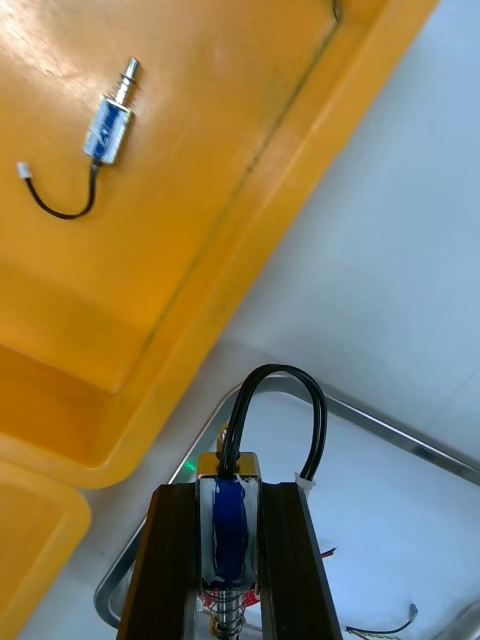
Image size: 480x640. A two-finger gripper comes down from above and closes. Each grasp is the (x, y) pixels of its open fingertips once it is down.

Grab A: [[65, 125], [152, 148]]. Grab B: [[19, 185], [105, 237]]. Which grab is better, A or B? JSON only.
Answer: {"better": "A", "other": "slips"}

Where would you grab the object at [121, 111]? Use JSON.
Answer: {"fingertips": [[65, 130], [143, 168]]}

